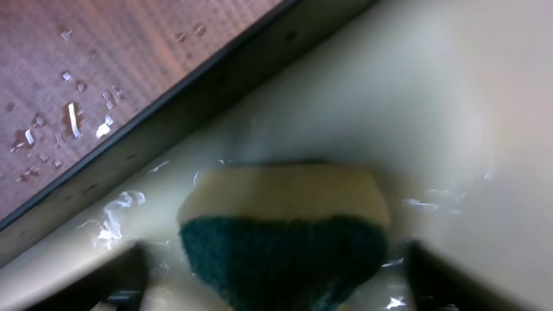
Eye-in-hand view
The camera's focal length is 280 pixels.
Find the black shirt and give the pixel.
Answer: Black shirt not found
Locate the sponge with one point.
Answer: (285, 219)
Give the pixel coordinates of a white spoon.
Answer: Not in the image
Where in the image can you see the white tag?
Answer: No white tag in view
